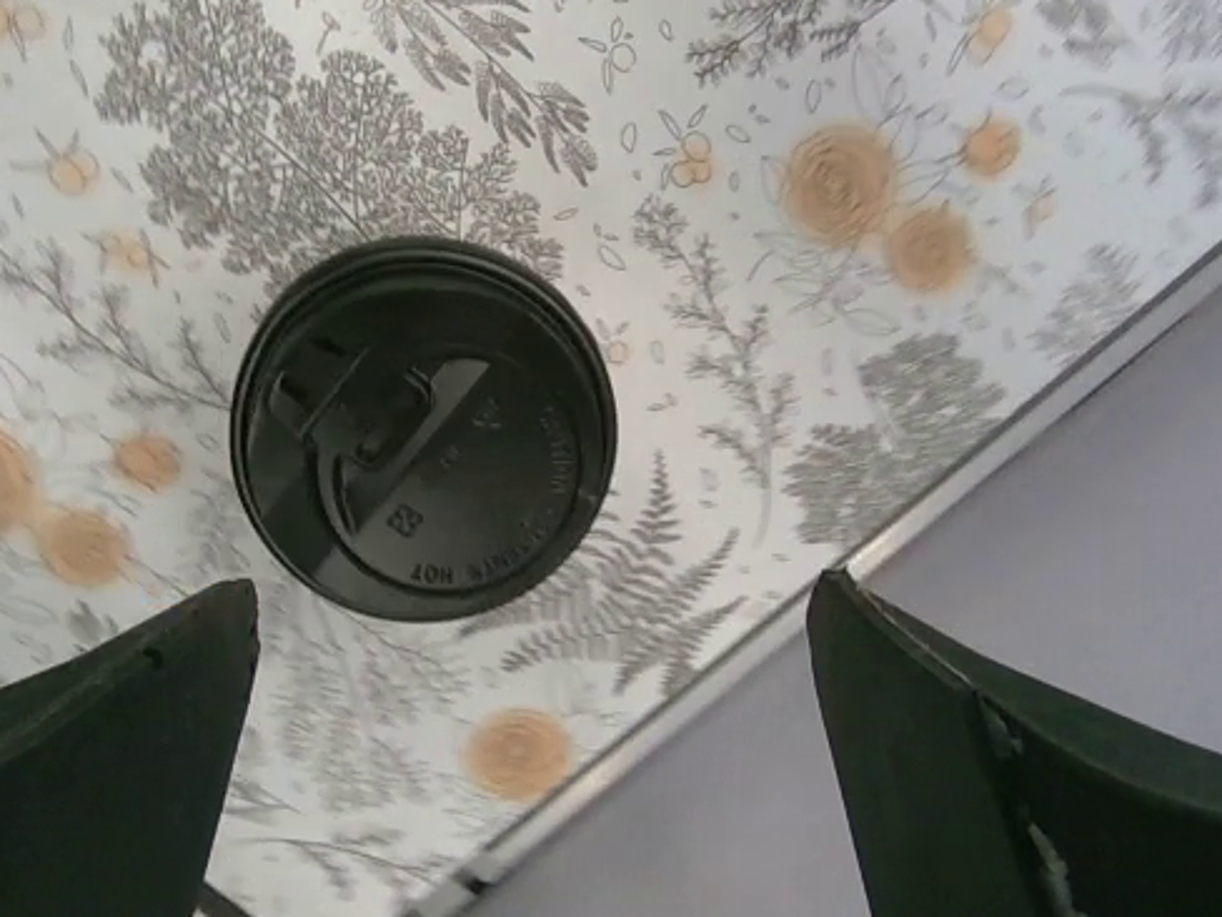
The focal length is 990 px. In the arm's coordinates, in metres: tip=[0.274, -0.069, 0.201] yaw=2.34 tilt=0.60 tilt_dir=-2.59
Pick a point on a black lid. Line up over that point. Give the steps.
Black lid: at (426, 427)
Going straight down, the gripper lands at: (488, 465)
Error right in the picture ≈ -0.014 m
Error up in the picture ≈ 0.010 m
Picture right, in the arm's axes = (cos(yaw), sin(yaw)) = (cos(2.34), sin(2.34)) = (-0.696, 0.718)
Picture up, in the arm's axes = (-sin(yaw), cos(yaw)) = (-0.718, -0.696)
Move = error right · picture right + error up · picture up = -0.014 · (-0.696, 0.718) + 0.010 · (-0.718, -0.696) = (0.003, -0.017) m
New position = tip + move = (0.274, -0.069) + (0.003, -0.017) = (0.277, -0.086) m
Distance to move = √(0.003² + (-0.017)²) = 0.017 m
Lined up to begin with (within 0.02 m)? 0.017 < 0.02, so yes
